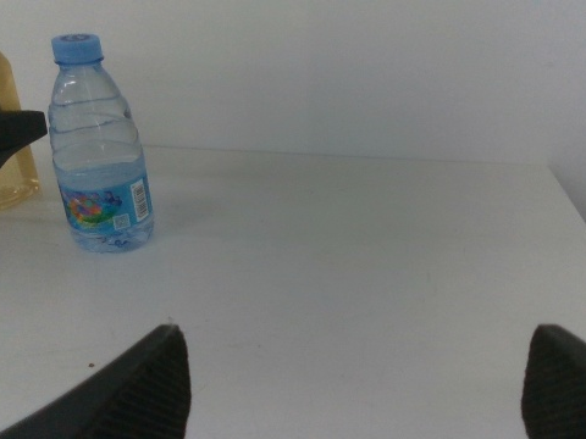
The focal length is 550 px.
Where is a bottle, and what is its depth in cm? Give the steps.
Position in the image: (93, 133)
Endpoints: (77, 34), (113, 252)
Size in the image = √((113 − 77)² + (252 − 34)²) = 221 px
Physical size ≈ 16.4 cm
Depth = focal length × physical size / size in the image = 550 × 16.4 / 221 = 40.8 cm
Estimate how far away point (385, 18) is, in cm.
55.6
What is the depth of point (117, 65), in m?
0.595
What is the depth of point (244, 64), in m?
0.586
